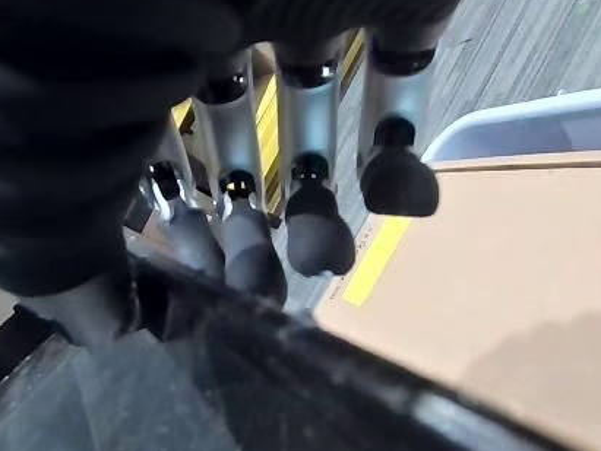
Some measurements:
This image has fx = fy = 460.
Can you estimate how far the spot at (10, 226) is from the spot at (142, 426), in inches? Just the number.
2.5

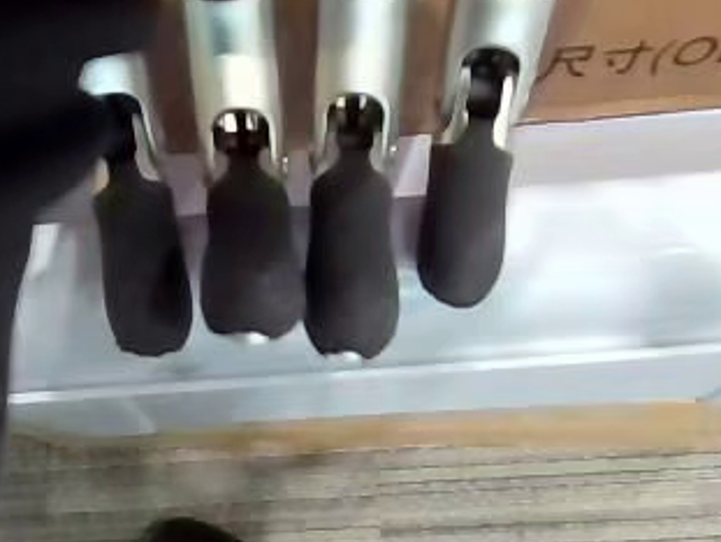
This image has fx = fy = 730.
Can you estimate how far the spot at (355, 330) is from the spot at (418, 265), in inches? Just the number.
0.7

